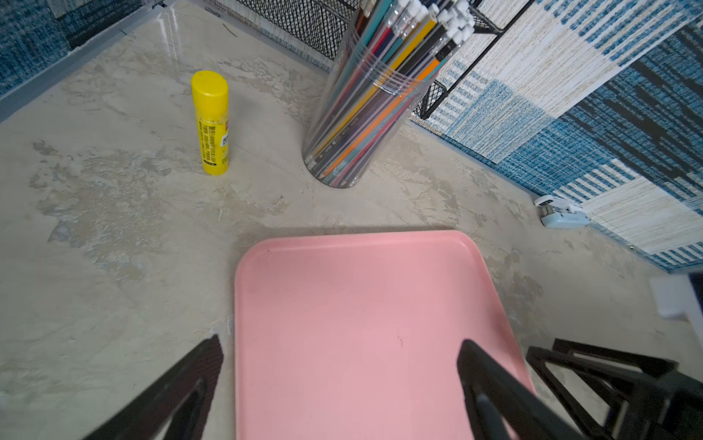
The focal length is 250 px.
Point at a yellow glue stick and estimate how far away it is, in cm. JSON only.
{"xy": [211, 122], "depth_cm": 19.3}
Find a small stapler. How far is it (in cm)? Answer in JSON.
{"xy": [563, 215], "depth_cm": 42.7}
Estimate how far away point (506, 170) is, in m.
0.492
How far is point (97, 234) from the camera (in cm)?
19.5
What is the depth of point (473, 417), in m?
0.090
